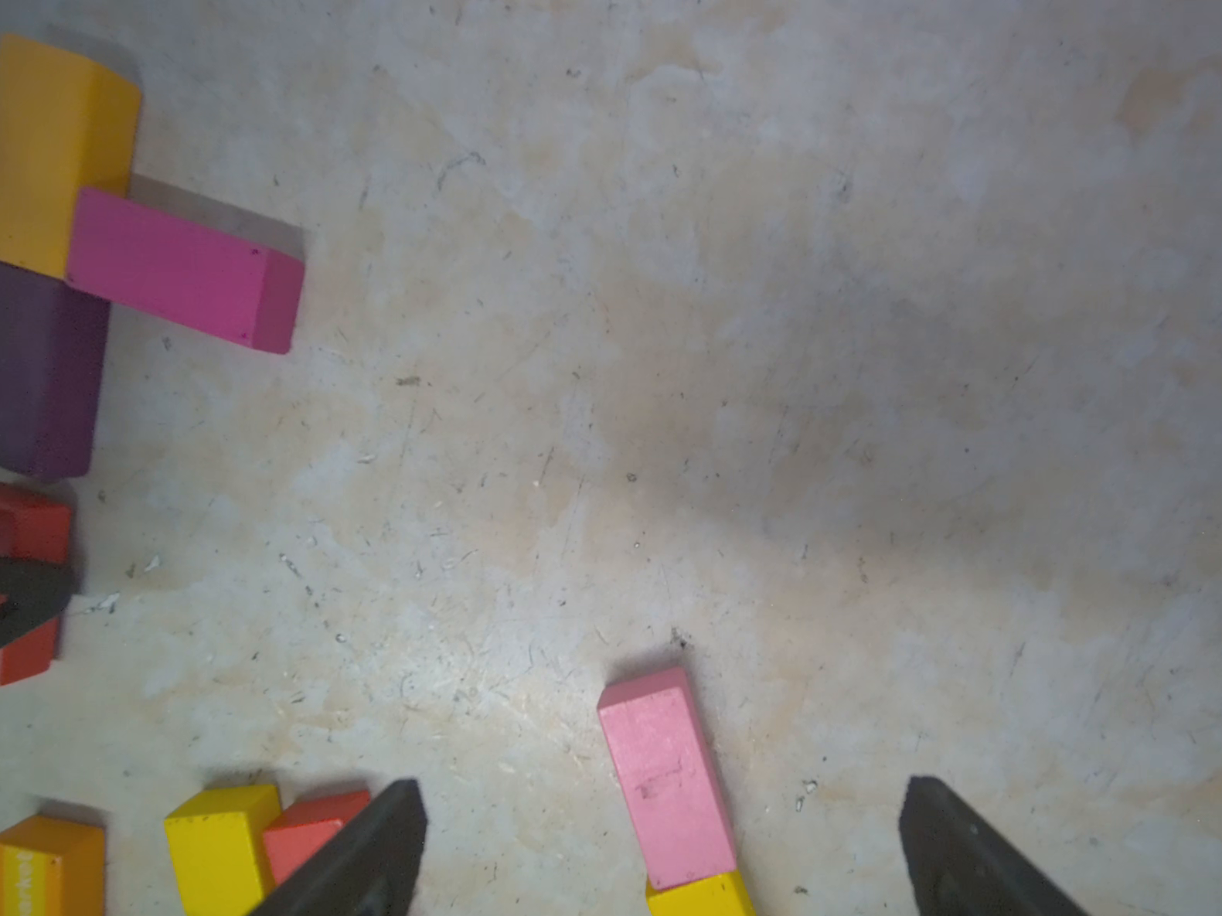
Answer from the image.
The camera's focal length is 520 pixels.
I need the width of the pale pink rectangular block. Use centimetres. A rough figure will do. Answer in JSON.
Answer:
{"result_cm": 3}
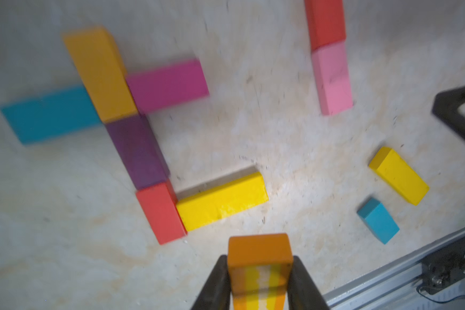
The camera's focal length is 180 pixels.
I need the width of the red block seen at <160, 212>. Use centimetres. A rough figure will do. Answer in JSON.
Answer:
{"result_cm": 3}
